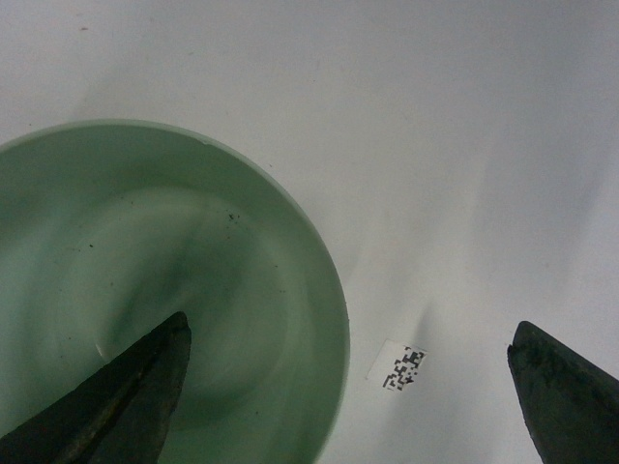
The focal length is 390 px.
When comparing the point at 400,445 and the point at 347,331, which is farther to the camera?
the point at 400,445

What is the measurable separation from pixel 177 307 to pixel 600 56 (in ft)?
0.65

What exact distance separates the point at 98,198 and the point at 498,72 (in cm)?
15.9

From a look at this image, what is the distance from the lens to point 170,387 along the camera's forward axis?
87 millimetres

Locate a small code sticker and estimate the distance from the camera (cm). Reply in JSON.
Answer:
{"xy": [401, 365], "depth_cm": 14.9}

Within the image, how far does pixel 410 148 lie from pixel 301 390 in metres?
0.10

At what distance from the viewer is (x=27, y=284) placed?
0.429 feet

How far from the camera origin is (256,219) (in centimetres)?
13.9

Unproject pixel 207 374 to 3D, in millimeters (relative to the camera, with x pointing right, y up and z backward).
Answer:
(-40, -49, -143)

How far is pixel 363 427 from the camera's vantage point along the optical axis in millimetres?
148

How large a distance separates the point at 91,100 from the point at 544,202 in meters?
0.18

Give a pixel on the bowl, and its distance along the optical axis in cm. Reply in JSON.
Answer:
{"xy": [145, 290], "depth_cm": 14.2}

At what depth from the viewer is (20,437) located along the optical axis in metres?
0.06

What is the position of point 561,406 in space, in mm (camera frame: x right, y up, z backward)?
(52, -35, -83)

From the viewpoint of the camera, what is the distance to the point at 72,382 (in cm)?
13.6

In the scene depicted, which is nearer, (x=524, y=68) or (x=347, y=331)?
(x=347, y=331)

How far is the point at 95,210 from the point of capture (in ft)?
0.45

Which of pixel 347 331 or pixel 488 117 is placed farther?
pixel 488 117

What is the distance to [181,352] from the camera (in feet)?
0.30
